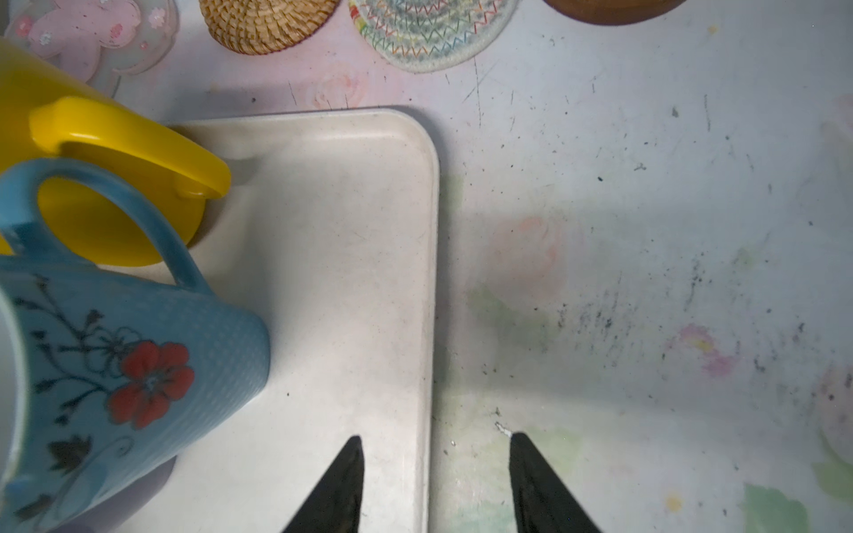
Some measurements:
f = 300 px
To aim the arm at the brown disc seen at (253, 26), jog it 4.7 inches left and 5.4 inches up.
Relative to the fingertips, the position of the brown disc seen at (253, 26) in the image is higher.
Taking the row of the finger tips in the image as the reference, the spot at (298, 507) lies below it.
